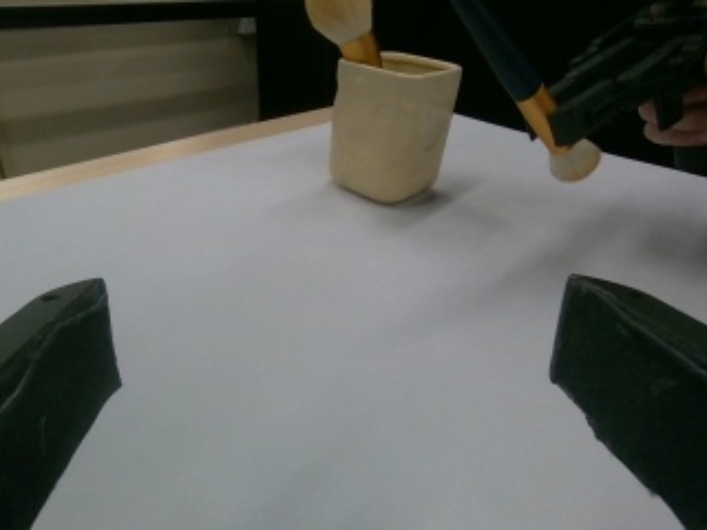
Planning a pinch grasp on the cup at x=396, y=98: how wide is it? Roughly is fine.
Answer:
4in
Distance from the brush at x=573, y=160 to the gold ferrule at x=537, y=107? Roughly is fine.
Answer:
2in
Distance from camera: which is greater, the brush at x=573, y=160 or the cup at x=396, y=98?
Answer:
the cup
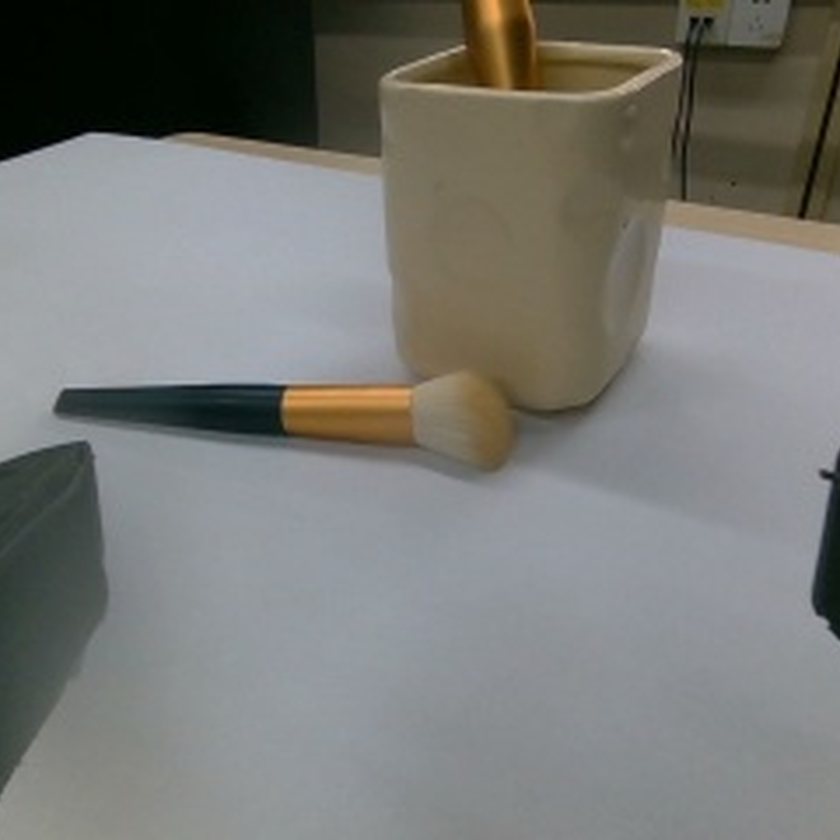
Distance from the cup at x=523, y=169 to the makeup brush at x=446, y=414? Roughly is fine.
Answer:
3in
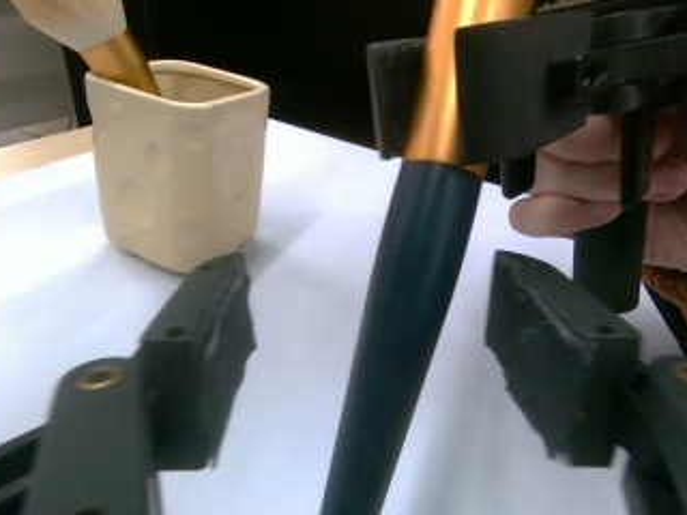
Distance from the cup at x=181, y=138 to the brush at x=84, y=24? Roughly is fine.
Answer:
3in
